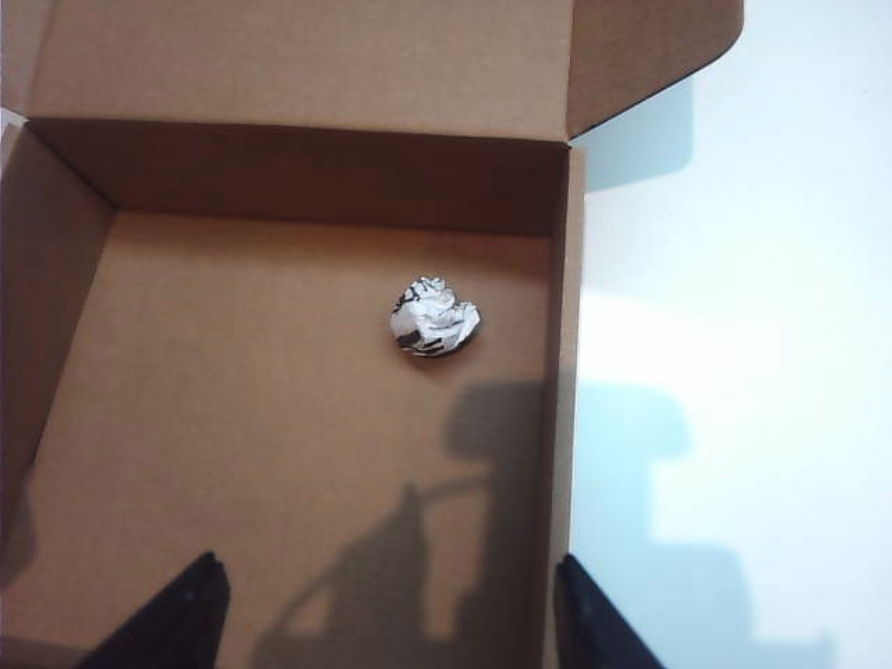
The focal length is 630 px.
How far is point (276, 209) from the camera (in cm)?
26.8
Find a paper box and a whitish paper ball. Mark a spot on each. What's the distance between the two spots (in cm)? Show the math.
Paper box: at (237, 174), depth ≈ 24.8 cm
Whitish paper ball: at (428, 326), depth ≈ 22.9 cm
Gap across the image ≈ 9.6 cm
Depth gap = 24.8 − 22.9 = 1.9 cm
Distance = √(gap across the image² + depth gap²) = √(9.6² + 1.9²) = 9.8 cm
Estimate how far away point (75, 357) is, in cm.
26.1
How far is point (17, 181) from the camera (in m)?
0.230
